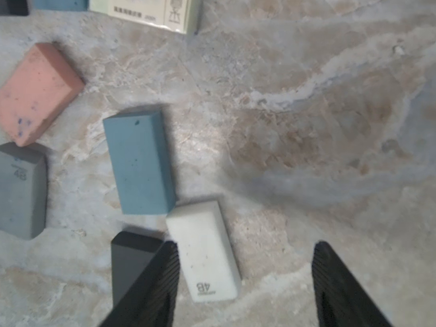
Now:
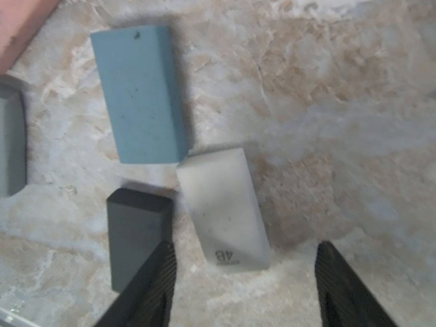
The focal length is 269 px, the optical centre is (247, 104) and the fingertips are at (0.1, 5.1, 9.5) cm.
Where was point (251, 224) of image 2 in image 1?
[225, 261]
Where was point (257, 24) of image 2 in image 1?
[225, 112]
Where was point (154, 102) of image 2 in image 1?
[149, 169]
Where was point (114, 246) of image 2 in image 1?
[115, 279]
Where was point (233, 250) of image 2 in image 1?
[210, 282]
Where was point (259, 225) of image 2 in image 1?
[231, 261]
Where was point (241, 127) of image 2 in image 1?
[216, 184]
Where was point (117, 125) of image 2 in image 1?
[121, 184]
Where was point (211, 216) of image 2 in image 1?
[192, 255]
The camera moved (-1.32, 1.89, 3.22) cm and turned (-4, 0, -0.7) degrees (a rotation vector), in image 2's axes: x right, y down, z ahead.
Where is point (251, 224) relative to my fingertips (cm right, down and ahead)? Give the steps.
Same point in image 1: (225, 261)
Lens distortion: small
Corrected for the turn = (225, 261) rotated by (4, 0, 0.7) degrees = (224, 237)
Parallax in x = 224 - 251 = -27 px
Pixels from centre = 224 - 247 = -23 px
Depth = (focal length * move right - pixels from centre * move ahead) / parallax = (269 * (-1.32) - (-23) * 3.22) / (-27) = (-355.08 - (-74.06)) / (-27) = -281.02 / (-27) = 10.4 cm
Right of the camera: about 0.2 cm
Down from the camera: about 4.4 cm
Offset = (right, down, depth) - fingertips = (0.2, 4.4, 10.4) - (0.1, 5.1, 9.5) = (0.1, -0.7, 0.9) cm
Between the fingers? maybe
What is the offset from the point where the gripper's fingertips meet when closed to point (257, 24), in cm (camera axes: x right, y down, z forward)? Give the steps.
Same point in image 1: (225, 112)
Lens distortion: small, but non-square pixels can throw off triangulation
Depth by eye: about 8.6 cm
Right of the camera: about 0.3 cm
Down from the camera: about -2.4 cm
Offset = (right, down, depth) - fingertips = (0.3, -2.4, 8.6) - (0.1, 5.1, 9.5) = (0.2, -7.5, -0.9) cm
Between the fingers? no
